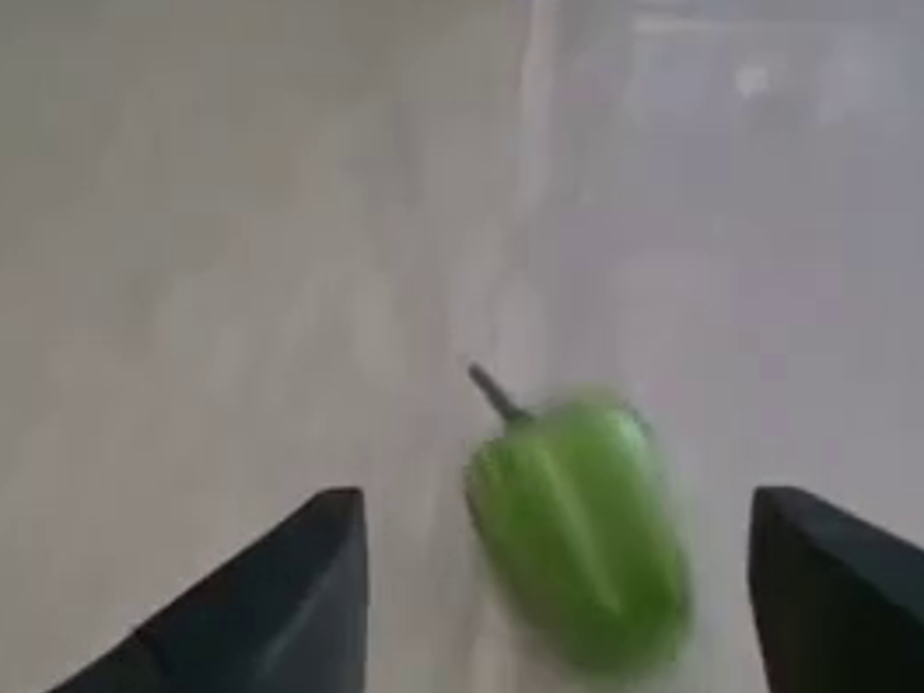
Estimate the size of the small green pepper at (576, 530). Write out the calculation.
True span: about 3.8 cm
Edges: (543, 405), (615, 679)
Span in the image = sqrt((615 - 543)^2 + (679 - 405)^2) = 283 px
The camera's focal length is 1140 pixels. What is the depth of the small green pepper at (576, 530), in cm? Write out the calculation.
Depth = focal length * true span / span in the image = 1140 * 3.8 / 283 = 15.3 cm
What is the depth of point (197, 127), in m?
0.215
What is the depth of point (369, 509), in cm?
17.3
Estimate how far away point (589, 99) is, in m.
0.208
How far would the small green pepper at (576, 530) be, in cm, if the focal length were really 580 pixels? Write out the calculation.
Depth = focal length * true span / span in the image = 580 * 3.8 / 283 = 7.8 cm
